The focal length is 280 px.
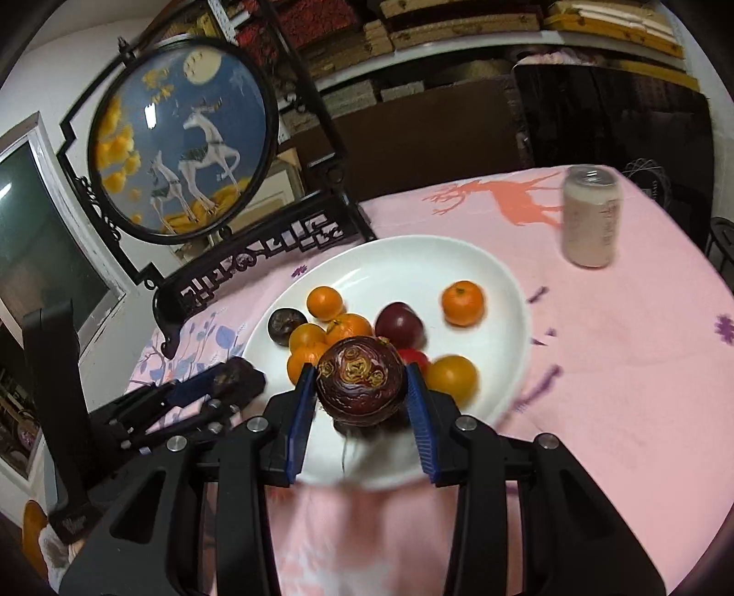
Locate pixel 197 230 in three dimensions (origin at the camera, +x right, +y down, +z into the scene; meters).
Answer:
(-0.242, -0.100, 0.352)

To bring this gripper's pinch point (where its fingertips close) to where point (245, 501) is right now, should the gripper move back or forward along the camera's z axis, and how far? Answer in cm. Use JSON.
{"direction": "back", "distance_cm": 8.4}

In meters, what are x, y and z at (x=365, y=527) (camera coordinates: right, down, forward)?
(0.001, 0.149, 0.140)

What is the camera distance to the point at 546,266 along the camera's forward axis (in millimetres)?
241

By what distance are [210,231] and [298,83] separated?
0.781 feet

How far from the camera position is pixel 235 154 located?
31.1 cm

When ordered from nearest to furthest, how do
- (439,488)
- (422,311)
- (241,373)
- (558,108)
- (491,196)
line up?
1. (439,488)
2. (241,373)
3. (422,311)
4. (491,196)
5. (558,108)

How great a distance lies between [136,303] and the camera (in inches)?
39.31

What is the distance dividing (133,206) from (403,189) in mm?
920

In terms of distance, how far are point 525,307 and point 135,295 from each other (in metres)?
1.430

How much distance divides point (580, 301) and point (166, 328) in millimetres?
563

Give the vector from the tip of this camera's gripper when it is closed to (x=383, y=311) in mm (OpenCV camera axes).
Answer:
(15, -27, 93)

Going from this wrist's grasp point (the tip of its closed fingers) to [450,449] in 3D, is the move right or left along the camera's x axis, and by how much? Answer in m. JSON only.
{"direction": "right", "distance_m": 0.023}

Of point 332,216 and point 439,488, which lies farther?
point 332,216

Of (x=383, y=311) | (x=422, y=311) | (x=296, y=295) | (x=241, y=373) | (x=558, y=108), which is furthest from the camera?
(x=558, y=108)

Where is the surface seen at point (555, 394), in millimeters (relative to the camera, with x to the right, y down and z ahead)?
(135, 66, 156)

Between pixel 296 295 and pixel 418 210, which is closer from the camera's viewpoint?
pixel 296 295

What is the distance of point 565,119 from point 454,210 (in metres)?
0.707

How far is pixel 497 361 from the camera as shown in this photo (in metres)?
0.182

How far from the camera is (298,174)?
1052 millimetres

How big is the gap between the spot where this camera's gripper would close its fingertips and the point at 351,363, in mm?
18

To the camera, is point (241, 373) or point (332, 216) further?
point (332, 216)

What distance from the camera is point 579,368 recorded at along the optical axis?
15.9cm

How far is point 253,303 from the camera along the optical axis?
0.391 m

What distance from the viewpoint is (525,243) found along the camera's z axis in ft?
0.907

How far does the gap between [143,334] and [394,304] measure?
1323 millimetres

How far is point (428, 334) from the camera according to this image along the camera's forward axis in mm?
237
